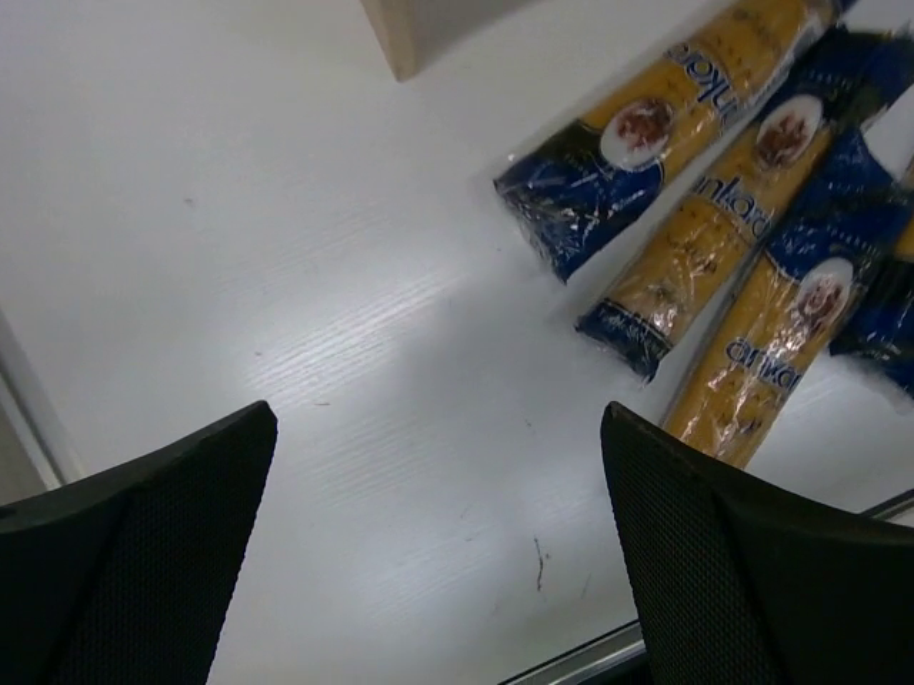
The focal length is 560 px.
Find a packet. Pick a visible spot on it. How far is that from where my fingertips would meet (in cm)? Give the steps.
Where the fingertips would meet: at (434, 410), depth ≈ 14.9 cm
Packet: at (851, 77), depth ≈ 35.3 cm
Forward = object depth - fingertip depth = 35.3 - 14.9 = 20.4 cm
Right of the fingertips ≈ 25.7 cm
Down from the fingertips ≈ -18.9 cm
Distance = √(forward² + right² + down²) = √(20.4² + 25.7² + (-18.9)²) = 37.9 cm
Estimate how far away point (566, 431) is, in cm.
40.7
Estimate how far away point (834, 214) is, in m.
0.367
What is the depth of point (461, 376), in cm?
40.4
